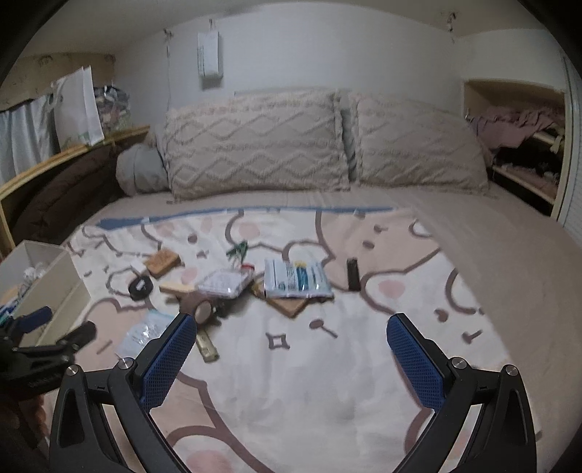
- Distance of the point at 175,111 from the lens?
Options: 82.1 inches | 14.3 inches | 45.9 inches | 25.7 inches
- 25.7 inches
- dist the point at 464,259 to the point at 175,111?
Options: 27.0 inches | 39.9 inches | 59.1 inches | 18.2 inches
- 39.9 inches
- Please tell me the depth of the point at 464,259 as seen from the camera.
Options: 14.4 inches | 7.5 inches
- 14.4 inches
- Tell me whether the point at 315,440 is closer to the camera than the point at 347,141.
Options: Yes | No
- Yes
